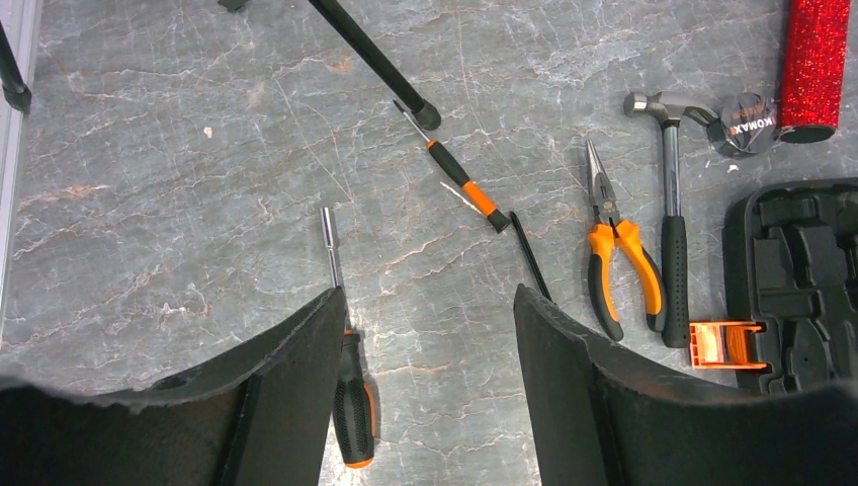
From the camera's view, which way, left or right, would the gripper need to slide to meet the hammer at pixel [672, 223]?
Right
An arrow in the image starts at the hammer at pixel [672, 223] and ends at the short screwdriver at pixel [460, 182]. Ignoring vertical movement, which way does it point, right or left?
Left
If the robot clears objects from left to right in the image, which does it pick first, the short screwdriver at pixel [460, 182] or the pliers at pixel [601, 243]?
The short screwdriver
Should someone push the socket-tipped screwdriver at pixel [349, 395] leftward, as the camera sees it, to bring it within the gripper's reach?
No
